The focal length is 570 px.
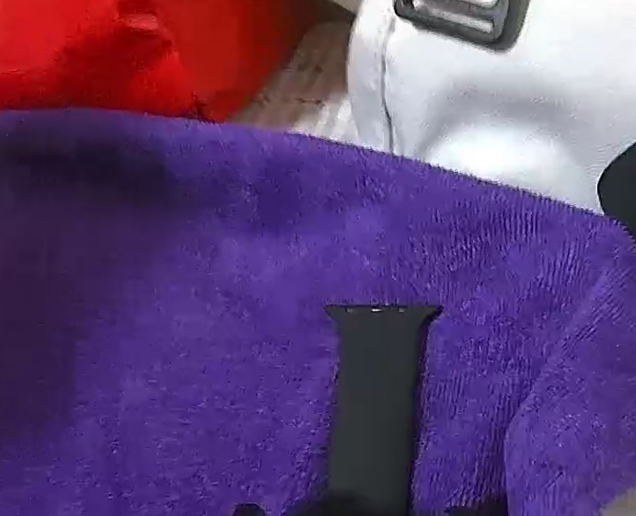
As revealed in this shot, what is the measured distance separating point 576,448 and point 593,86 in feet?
0.26

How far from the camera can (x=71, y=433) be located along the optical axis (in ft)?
0.50

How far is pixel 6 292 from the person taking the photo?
18.9cm

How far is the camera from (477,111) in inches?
5.36

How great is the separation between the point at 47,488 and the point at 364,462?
93mm

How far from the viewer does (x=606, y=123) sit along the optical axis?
114mm

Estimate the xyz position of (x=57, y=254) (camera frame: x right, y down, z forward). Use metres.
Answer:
(-0.095, -0.005, 0.193)

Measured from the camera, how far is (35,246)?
0.20 meters

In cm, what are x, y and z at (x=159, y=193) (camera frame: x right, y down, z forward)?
(-5.2, -2.3, 18.4)

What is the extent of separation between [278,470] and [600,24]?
0.13 m

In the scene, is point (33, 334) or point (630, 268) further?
point (33, 334)

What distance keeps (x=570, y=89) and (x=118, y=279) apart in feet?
0.47

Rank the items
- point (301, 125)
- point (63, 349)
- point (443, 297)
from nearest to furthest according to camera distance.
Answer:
1. point (443, 297)
2. point (63, 349)
3. point (301, 125)

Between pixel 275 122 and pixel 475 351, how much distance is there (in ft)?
0.42

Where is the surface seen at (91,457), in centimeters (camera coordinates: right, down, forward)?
(-6.6, 5.4, 14.6)

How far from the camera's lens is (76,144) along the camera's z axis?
18.9cm

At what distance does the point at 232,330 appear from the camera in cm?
16.2

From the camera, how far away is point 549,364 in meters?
0.12

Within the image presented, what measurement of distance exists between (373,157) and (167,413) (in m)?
0.09

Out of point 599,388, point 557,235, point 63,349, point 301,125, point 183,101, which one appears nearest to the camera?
point 599,388

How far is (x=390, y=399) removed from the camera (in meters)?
0.14

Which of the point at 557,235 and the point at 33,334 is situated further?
the point at 33,334

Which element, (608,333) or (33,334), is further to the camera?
(33,334)
